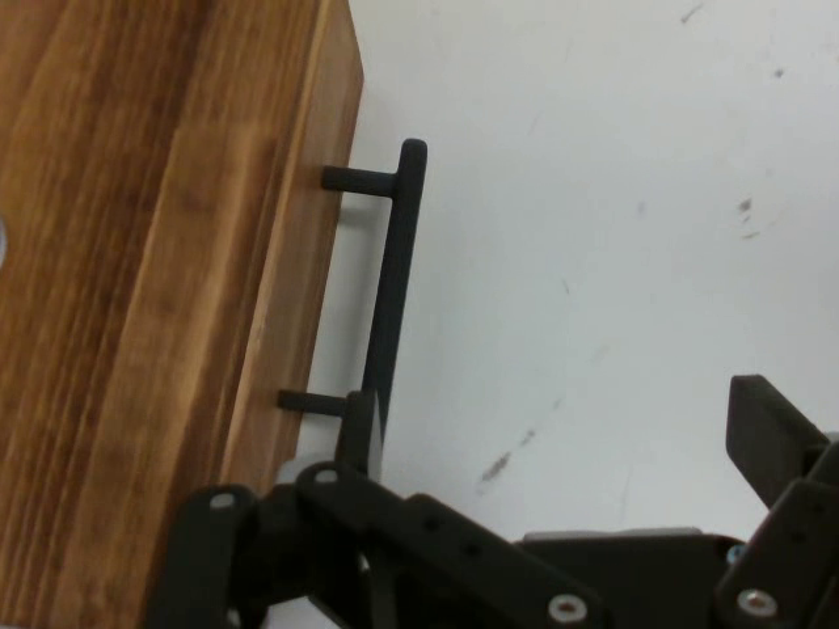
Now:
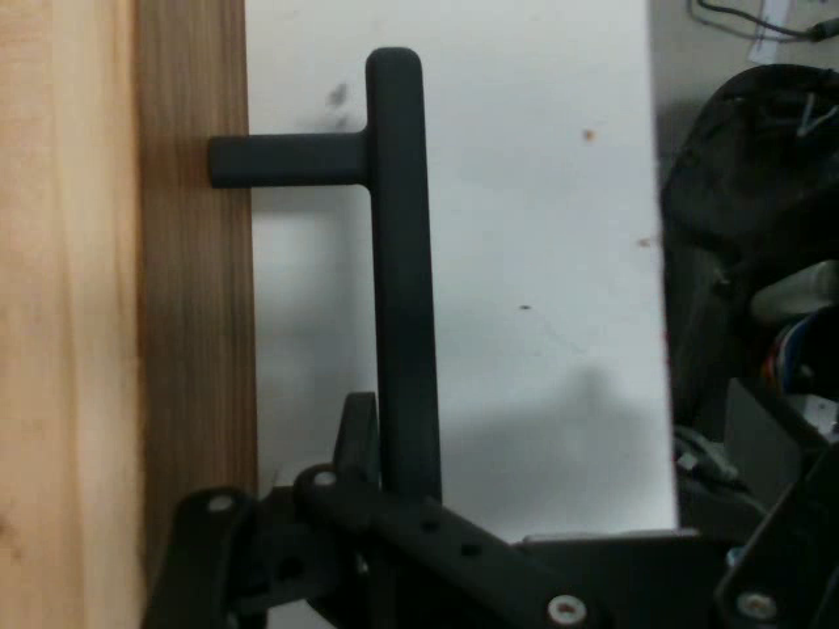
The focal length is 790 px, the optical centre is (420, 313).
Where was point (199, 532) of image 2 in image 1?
on the gripper
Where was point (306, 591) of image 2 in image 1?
on the gripper
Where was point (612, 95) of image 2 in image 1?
out of view
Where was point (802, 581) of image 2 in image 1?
on the gripper
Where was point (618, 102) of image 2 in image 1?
out of view
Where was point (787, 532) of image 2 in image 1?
on the gripper
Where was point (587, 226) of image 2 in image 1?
out of view
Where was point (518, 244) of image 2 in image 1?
out of view
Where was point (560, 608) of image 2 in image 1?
on the gripper
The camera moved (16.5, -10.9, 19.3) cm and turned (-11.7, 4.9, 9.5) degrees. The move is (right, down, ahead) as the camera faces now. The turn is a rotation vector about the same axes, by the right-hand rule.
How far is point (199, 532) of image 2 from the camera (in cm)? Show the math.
Same point in image 1: it moves with the camera, so can't triangulate
Depth ≈ 11.9 cm
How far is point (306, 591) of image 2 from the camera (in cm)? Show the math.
Same point in image 1: it moves with the camera, so can't triangulate
Depth ≈ 12.6 cm
